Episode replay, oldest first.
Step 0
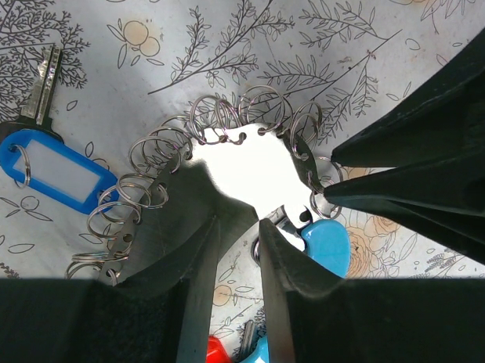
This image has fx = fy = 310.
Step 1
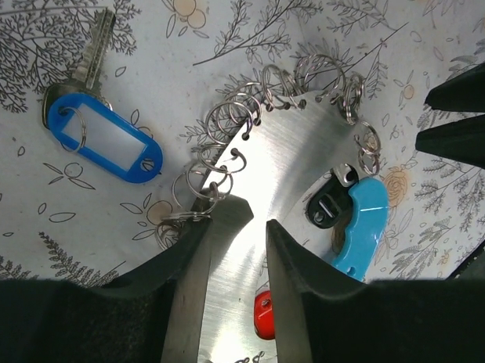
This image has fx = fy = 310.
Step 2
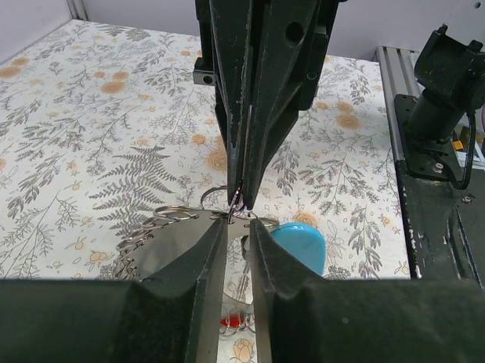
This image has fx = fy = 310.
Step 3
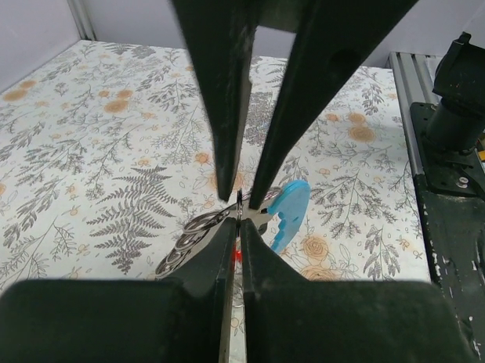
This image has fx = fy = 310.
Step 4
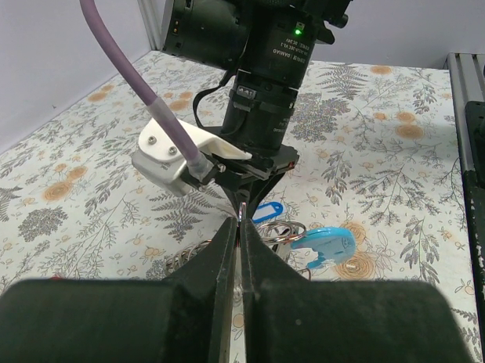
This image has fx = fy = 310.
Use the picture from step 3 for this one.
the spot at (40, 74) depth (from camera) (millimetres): 612
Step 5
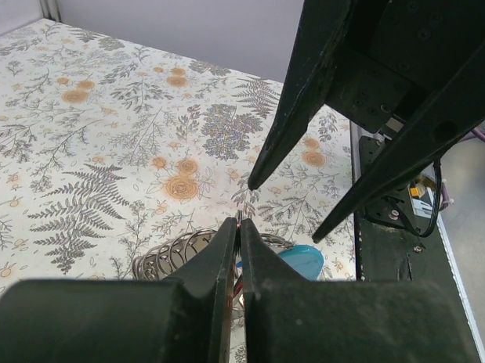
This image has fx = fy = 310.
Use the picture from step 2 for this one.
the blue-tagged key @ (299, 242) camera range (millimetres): 167
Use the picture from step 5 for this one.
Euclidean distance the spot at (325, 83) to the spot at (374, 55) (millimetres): 27
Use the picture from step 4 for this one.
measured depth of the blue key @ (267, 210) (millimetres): 357
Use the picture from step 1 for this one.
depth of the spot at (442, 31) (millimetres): 199
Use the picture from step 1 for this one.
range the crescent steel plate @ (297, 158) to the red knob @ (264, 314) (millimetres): 95
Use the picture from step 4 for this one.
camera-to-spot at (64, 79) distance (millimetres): 648
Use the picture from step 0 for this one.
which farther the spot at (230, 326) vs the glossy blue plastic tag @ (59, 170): spot at (230, 326)
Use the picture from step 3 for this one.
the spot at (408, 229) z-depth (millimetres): 337
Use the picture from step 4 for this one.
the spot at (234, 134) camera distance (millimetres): 262
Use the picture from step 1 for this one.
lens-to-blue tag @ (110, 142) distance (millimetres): 130
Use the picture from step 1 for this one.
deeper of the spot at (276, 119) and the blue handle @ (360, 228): blue handle @ (360, 228)
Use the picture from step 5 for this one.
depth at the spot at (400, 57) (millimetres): 138
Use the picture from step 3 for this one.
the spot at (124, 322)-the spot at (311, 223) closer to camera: spot at (124, 322)
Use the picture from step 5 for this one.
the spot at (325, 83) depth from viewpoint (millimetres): 163
